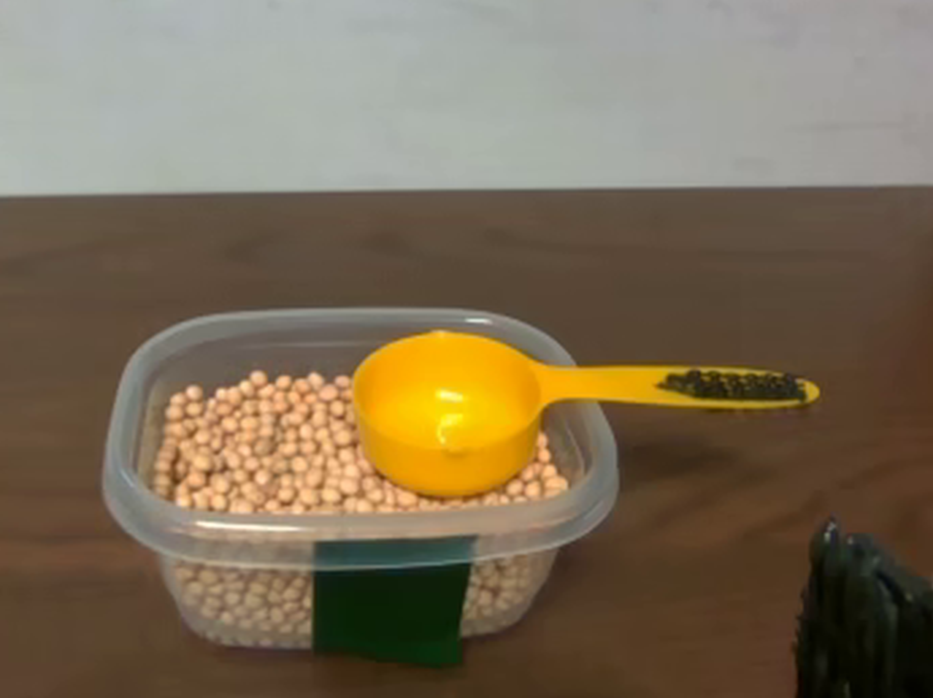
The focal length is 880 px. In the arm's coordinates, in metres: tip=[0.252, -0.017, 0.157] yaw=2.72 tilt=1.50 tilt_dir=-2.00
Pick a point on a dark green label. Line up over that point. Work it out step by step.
Dark green label: pixel (390, 604)
Going straight down, the gripper lands: below the image
Gap right in the image ≈ 0.015 m
Gap up in the image ≈ 0.130 m
Image right, in the arm's axes = (cos(yaw), sin(yaw)) = (cos(2.72), sin(2.72)) = (-0.912, 0.409)
Image up, in the arm's axes = (-sin(yaw), cos(yaw)) = (-0.409, -0.912)
Move = gap right × image right + gap up × image up = 0.015 × (-0.912, 0.409) + 0.130 × (-0.409, -0.912) = (-0.067, -0.112) m
Goal = tip + move = (0.252, -0.017) + (-0.067, -0.112) = (0.185, -0.129) m
Distance to move = √((-0.067)² + (-0.112)²) = 0.131 m
Lined up to begin with (within 0.02 m)? 0.131 ≥ 0.02, so no
